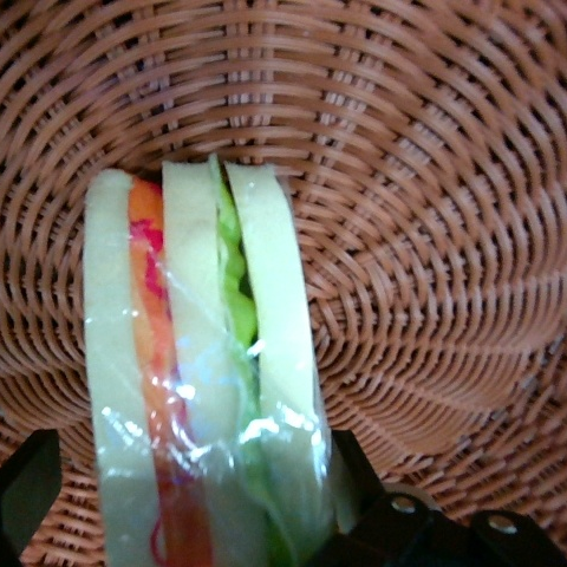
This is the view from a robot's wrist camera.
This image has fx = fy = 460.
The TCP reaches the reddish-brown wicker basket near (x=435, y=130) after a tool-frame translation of 6.6 cm to the right, 10.0 cm up and 2.7 cm back.
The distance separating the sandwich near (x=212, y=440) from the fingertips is 7.0 cm.
